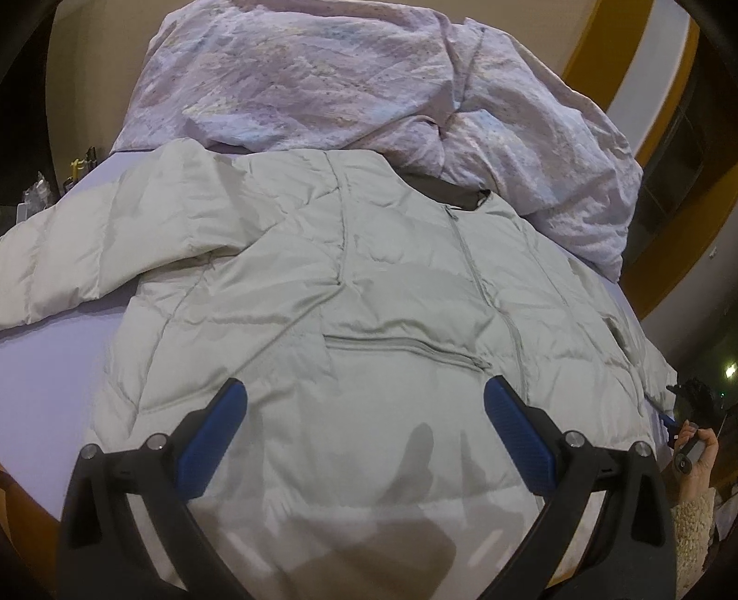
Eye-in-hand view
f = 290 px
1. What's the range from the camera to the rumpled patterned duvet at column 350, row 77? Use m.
0.333 m or so.
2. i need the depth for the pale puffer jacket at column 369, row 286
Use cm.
It's 20.8 cm away.
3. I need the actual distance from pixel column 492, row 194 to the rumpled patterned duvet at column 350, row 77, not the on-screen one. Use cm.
Straight line: 30.0 cm.
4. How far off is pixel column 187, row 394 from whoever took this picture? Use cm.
Looks like 12.0 cm.
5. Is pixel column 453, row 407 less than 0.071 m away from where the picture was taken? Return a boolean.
False
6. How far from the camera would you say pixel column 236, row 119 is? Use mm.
The depth is 332 mm.
